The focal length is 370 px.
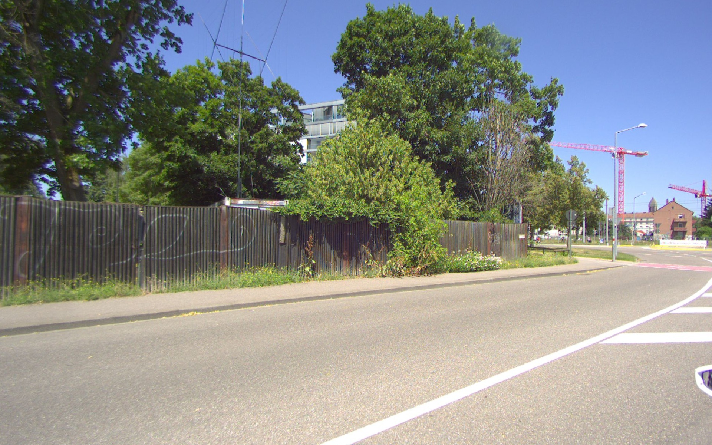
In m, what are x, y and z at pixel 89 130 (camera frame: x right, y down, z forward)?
(-9.70, -3.29, 13.16)

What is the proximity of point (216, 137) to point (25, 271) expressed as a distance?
22685mm

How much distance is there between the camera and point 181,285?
29.4ft

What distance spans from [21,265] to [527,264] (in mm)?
17858

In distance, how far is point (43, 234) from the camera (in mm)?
7574

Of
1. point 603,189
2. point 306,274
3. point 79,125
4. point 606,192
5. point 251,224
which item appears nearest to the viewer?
point 251,224

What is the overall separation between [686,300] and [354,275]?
27.8ft

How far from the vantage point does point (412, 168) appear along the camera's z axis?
1852cm

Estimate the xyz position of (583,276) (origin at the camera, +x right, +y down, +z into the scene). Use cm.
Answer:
(821, 181, 1337)

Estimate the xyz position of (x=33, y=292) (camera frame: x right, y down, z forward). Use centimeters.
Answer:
(-637, 127, 716)

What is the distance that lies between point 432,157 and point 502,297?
12.4 metres

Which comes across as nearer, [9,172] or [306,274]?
[306,274]

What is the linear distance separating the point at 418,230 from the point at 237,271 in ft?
21.1

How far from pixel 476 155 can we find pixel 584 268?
24.0 ft

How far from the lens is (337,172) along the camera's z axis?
53.8 ft

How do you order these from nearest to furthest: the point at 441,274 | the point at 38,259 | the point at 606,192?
the point at 38,259, the point at 441,274, the point at 606,192

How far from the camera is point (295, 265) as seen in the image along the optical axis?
10960mm

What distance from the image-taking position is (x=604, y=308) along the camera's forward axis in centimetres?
742

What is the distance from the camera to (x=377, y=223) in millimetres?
13075

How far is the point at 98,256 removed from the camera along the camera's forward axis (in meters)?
8.12

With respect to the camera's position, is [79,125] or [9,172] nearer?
[79,125]

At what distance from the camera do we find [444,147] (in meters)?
19.3

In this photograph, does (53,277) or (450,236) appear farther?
(450,236)
